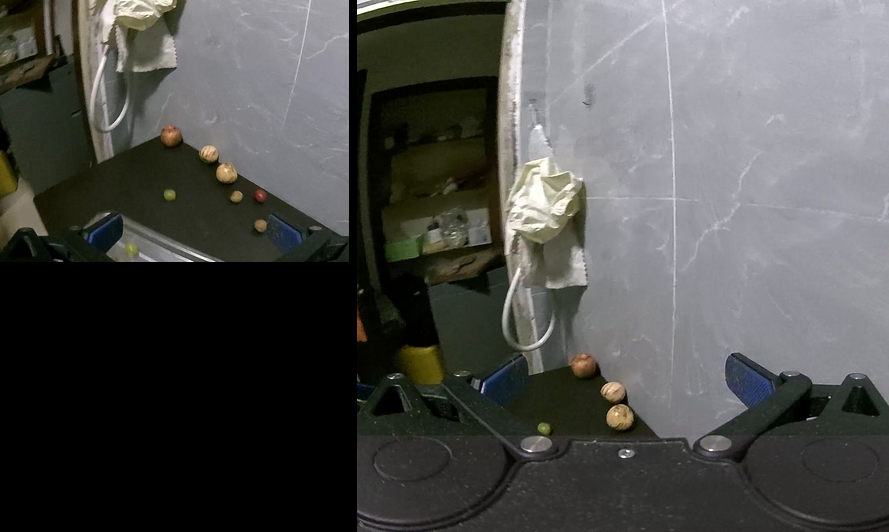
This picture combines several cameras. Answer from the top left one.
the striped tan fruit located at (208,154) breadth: 2.0 in.
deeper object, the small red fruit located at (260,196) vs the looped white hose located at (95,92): The looped white hose.
